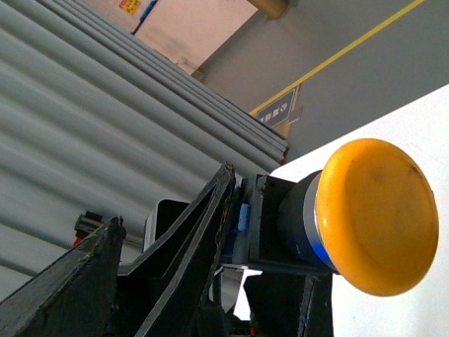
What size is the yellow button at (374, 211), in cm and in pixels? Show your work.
Physical size ≈ 3.6 cm
Opposite edges: (342, 146), (412, 286)
Apparent size = √((412 − 342)² + (286 − 146)²) = 157 px
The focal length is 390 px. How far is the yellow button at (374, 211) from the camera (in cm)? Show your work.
Distance from the camera = focal length × physical size / apparent size = 390 × 3.6 / 157 = 8.9 cm
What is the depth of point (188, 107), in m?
1.983
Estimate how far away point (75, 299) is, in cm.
7.6
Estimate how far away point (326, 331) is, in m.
0.146
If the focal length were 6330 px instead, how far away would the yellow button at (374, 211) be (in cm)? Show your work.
Distance from the camera = focal length × physical size / apparent size = 6330 × 3.6 / 157 = 145.1 cm
